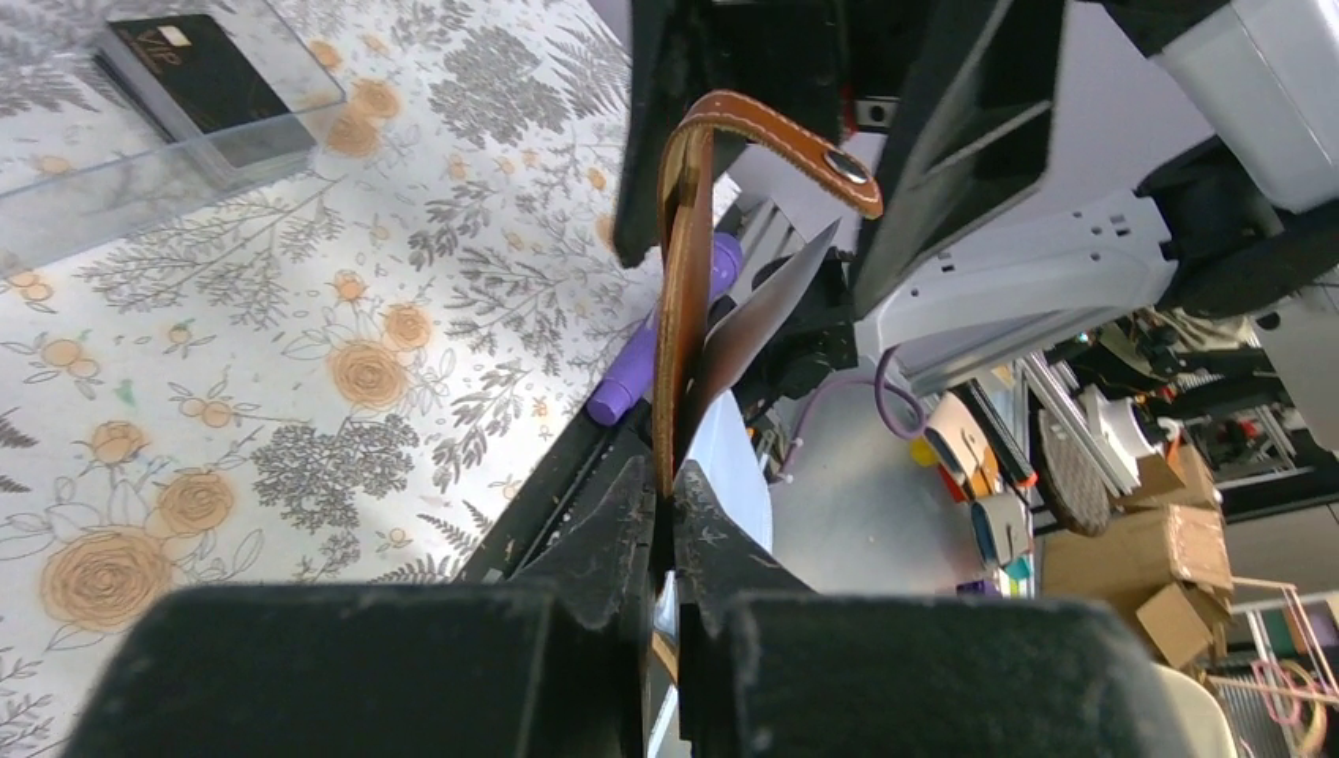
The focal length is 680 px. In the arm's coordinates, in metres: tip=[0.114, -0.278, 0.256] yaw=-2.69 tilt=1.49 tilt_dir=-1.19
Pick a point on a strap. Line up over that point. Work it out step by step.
Strap: pixel (686, 288)
Spot straight below the gripper: (306, 653)
Gap right in the image ≈ -0.024 m (measured parallel to the ground, though from here the point appears right of the landing spot)
Gap up in the image ≈ 0.017 m
Image right, in the arm's axes = (cos(yaw), sin(yaw)) = (cos(-2.69), sin(-2.69)) = (-0.900, -0.436)
Image up, in the arm's axes = (-sin(yaw), cos(yaw)) = (0.436, -0.900)
Move = gap right × image right + gap up × image up = -0.024 × (-0.900, -0.436) + 0.017 × (0.436, -0.900) = (0.029, -0.005) m
New position = tip + move = (0.114, -0.278) + (0.029, -0.005) = (0.143, -0.283) m
Length of the move = √(0.029² + (-0.005)²) = 0.029 m
Lined up before the move (within 0.02 m)? 0.029 ≥ 0.02, so no
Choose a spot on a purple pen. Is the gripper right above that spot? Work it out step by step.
Purple pen: pixel (626, 382)
Spot straight below the gripper: (306, 653)
Gap right in the image ≈ 0.160 m
Gap up in the image ≈ 0.210 m
Image right, in the arm's axes = (cos(yaw), sin(yaw)) = (cos(-2.69), sin(-2.69)) = (-0.900, -0.436)
Image up, in the arm's axes = (-sin(yaw), cos(yaw)) = (0.436, -0.900)
Move = gap right × image right + gap up × image up = 0.160 × (-0.900, -0.436) + 0.210 × (0.436, -0.900) = (-0.052, -0.259) m
New position = tip + move = (0.114, -0.278) + (-0.052, -0.259) = (0.062, -0.537) m
Length of the move = √((-0.052)² + (-0.259)²) = 0.264 m
Lined up (within 0.02 m)? 0.264 ≥ 0.02, so no
